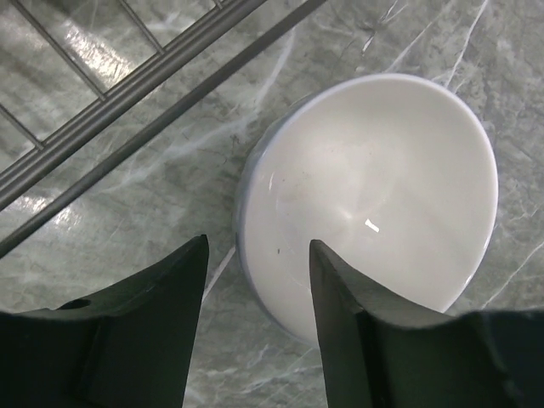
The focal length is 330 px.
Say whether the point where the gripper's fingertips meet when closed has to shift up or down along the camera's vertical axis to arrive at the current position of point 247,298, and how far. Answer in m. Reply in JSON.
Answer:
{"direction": "down", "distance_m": 0.037}

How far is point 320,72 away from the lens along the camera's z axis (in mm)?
177

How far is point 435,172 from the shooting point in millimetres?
154

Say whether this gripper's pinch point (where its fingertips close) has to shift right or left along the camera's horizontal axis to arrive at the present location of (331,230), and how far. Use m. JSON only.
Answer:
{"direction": "right", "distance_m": 0.039}

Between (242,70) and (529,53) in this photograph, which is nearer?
(242,70)

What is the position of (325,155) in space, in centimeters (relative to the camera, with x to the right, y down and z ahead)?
(2.8, -2.5, 16.7)

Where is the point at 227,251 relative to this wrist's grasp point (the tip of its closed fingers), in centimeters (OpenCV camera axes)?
(-1.8, 0.7, 3.7)

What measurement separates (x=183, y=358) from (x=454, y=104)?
136 millimetres

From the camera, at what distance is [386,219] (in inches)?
6.79

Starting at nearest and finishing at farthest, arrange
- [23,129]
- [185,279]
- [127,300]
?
[127,300] < [185,279] < [23,129]

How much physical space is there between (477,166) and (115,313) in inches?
5.85

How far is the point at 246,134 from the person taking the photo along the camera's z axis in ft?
0.57

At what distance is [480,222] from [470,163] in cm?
2.9

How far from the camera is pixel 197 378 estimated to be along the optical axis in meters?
0.20

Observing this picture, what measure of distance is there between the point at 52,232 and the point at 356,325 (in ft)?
0.51

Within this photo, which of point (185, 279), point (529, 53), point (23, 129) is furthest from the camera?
point (529, 53)

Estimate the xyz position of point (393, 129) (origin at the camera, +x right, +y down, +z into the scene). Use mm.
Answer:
(55, -34, 149)

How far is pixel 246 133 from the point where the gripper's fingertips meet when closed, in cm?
6.1

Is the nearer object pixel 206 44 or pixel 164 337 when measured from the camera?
pixel 164 337

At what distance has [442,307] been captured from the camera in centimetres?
15.5

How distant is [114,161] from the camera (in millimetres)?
158

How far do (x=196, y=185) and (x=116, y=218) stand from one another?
0.140 feet

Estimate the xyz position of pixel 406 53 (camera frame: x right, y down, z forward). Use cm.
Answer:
(7.8, -8.7, 18.9)

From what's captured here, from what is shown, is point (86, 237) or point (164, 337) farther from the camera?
point (86, 237)

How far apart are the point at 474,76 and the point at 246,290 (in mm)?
193

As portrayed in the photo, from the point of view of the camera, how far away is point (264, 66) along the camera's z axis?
0.551ft

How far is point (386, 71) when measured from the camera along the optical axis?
18.7 cm
